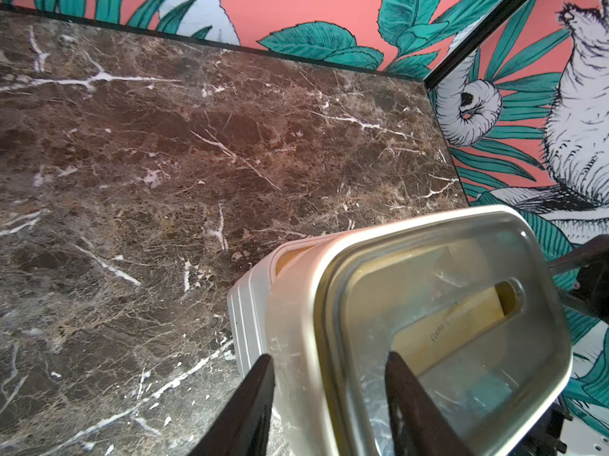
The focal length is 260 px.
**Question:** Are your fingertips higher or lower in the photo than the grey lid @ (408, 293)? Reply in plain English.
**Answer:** In the photo, the fingertips appear lower than the grey lid @ (408, 293).

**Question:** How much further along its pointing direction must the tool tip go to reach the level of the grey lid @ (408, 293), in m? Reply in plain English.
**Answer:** In the pointing direction, the distance still to close between the jaws and the grey lid @ (408, 293) is 0.038 metres.

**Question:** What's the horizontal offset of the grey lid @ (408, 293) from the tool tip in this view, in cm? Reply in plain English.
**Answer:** To line the gripper up with the grey lid @ (408, 293), it needs to move 4.1 centimetres to the right.

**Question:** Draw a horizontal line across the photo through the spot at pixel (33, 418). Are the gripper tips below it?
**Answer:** No.

